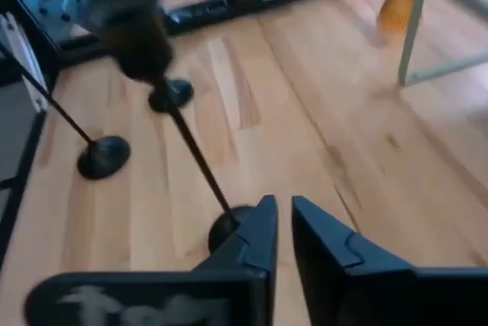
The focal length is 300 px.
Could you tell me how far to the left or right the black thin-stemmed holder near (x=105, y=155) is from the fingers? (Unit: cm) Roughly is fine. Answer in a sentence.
The horizontal offset in the image from the tool tip to the black thin-stemmed holder near (x=105, y=155) is 20 cm to the left.
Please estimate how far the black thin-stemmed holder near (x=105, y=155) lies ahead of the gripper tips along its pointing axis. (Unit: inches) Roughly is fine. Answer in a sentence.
Moving straight along its axis, the tool tip reaches the level of the black thin-stemmed holder near (x=105, y=155) after 10 in.
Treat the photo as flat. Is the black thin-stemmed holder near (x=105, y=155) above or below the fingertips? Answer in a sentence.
In the photo, the black thin-stemmed holder near (x=105, y=155) is above the fingertips.
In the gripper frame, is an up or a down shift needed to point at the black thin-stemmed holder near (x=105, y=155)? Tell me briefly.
Go down.
